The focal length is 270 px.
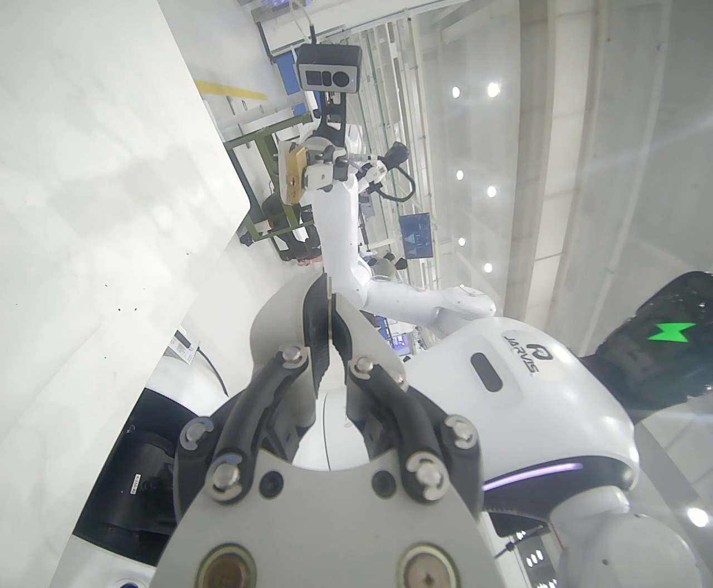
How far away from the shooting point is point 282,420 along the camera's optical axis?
86 mm

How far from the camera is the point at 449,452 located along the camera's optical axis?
6.7 cm

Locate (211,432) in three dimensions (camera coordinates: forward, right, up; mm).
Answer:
(74, -35, -38)

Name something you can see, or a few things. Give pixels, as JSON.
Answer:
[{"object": "key", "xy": [329, 294]}]

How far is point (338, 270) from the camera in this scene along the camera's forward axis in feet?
1.887

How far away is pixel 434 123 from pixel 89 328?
19.298 ft

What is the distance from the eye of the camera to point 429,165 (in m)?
5.021

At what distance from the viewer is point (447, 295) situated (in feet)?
2.017

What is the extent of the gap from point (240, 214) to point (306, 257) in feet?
7.503

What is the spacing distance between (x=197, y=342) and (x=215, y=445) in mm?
1263

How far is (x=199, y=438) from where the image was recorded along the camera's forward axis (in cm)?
7.1

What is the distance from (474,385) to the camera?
1.241 ft

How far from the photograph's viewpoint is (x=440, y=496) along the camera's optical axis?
54mm

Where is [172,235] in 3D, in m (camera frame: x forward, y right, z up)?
(0.401, -0.252, 0.095)

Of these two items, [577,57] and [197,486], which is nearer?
[197,486]

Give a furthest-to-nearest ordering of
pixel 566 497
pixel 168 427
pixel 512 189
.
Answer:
pixel 512 189 > pixel 168 427 > pixel 566 497

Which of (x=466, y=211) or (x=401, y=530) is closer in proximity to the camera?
(x=401, y=530)

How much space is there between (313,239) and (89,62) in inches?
98.66
